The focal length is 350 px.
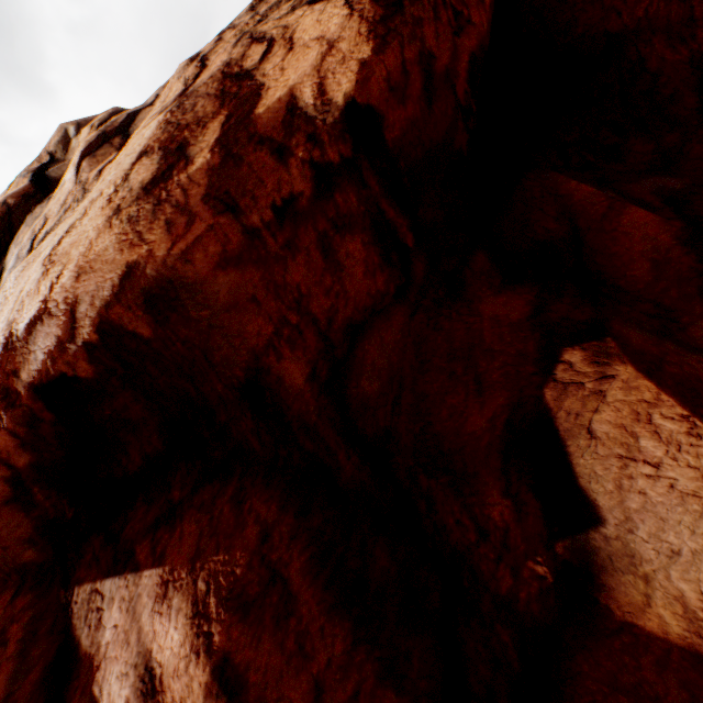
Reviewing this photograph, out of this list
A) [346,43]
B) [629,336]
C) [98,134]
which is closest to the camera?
[629,336]

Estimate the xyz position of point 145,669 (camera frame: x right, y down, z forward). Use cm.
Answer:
(-142, 219, 243)

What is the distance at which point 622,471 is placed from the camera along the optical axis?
2.27m

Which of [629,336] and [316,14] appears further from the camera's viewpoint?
[316,14]

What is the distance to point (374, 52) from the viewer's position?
317 cm

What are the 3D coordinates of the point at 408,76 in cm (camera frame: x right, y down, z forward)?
(53, -258, 330)

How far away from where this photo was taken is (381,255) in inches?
132

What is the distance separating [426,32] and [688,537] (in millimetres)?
4631

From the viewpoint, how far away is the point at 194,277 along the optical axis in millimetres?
3051

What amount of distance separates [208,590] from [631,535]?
292cm

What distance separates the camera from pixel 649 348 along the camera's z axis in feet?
7.88

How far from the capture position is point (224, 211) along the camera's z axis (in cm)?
307

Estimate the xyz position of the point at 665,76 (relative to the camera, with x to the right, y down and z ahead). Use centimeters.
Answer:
(381, -335, 427)

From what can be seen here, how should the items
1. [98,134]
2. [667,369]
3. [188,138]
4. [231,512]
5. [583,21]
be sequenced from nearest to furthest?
[667,369], [231,512], [188,138], [583,21], [98,134]

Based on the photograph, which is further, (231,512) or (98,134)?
(98,134)

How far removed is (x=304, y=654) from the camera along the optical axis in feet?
7.65

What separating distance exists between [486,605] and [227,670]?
176cm

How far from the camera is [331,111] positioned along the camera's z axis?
3.11 metres

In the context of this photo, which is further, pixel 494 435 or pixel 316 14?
pixel 316 14

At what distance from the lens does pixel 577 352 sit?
2.45m

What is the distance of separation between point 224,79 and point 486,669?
19.8 feet

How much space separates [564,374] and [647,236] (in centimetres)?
159

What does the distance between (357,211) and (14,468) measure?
3798 millimetres
